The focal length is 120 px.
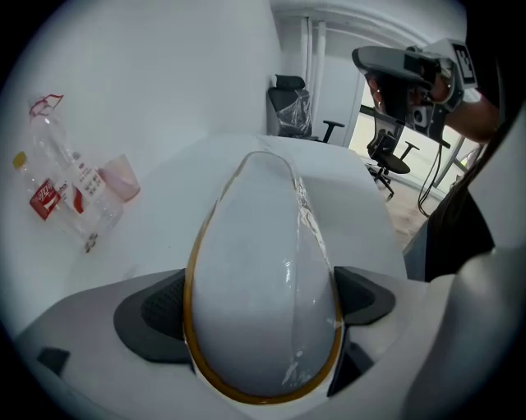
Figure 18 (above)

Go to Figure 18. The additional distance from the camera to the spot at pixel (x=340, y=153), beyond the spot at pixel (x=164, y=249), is 19 cm.
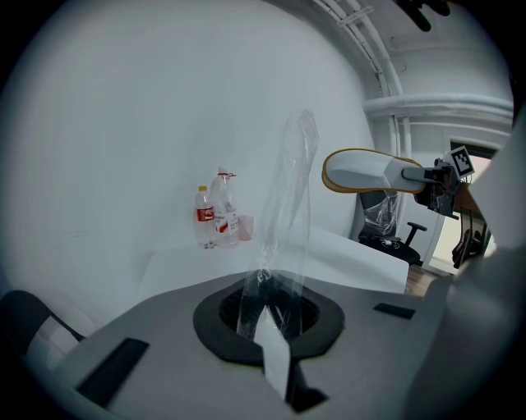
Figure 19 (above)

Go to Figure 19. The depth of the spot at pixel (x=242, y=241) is 53 cm.
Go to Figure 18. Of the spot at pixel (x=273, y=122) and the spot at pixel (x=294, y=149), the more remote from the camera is the spot at pixel (x=273, y=122).
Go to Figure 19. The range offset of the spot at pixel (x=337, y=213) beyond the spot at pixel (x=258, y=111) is 56 cm.
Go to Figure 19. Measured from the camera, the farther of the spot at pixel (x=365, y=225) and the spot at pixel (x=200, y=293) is the spot at pixel (x=365, y=225).
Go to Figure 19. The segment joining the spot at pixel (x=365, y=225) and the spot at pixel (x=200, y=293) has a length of 151 cm.
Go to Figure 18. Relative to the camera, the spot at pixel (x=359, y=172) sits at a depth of 26 cm.
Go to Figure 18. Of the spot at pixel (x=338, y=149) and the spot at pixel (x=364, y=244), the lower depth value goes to the spot at pixel (x=364, y=244).
